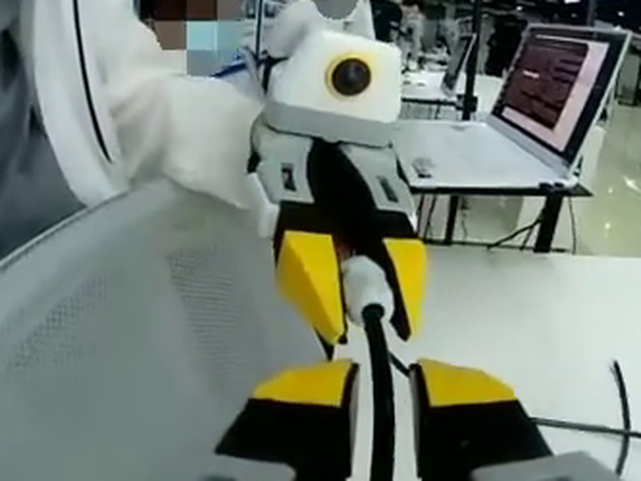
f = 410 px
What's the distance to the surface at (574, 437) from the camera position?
Somewhere near 30.5 cm.
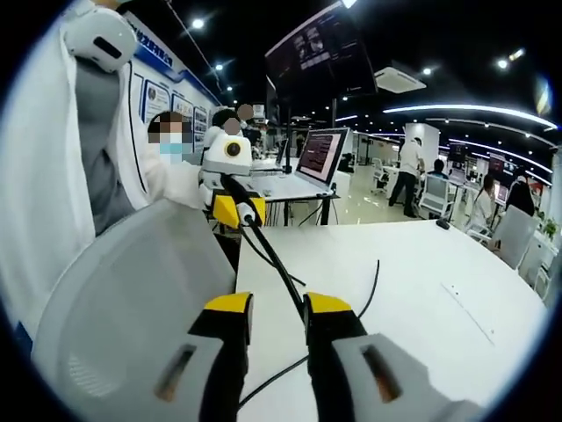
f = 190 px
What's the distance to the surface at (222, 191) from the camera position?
Somewhere near 23.0 cm.
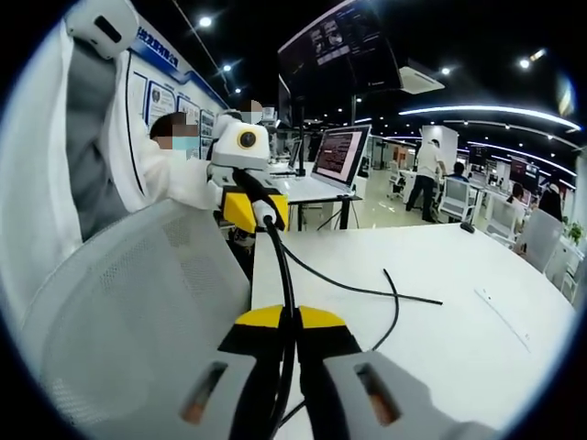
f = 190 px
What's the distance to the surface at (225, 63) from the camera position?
Somewhere near 259.5 cm.
